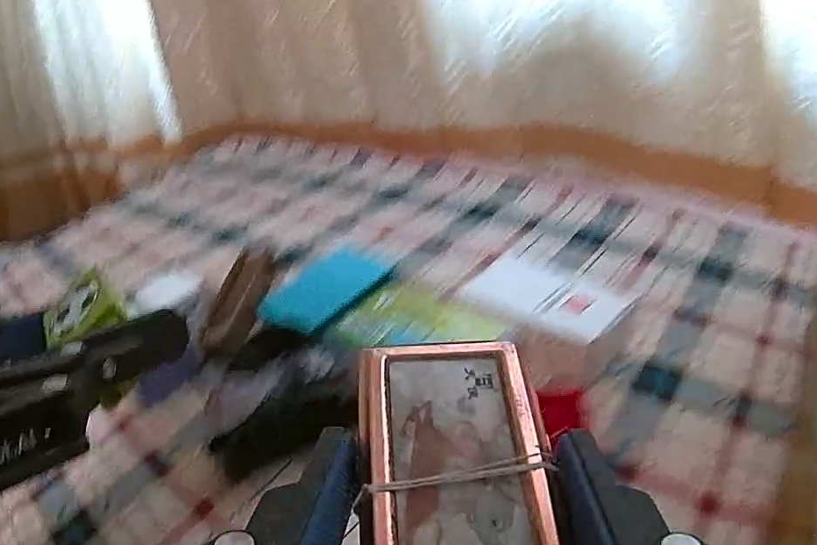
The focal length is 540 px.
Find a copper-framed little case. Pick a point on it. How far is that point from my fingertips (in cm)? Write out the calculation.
Where the fingertips would meet: at (457, 451), depth ≈ 12.9 cm
Copper-framed little case: at (469, 489), depth ≈ 10.1 cm
Ahead = object depth - fingertip depth = 10.1 - 12.9 = -2.8 cm
Right of the fingertips ≈ 0.2 cm
Down from the fingertips ≈ 0.0 cm
Straight-line distance = √(ahead² + right² + down²) = √((-2.8)² + 0.2² + 0.0²) = 2.8 cm
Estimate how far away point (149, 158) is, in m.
0.73
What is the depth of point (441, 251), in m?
0.34
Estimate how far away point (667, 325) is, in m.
0.26
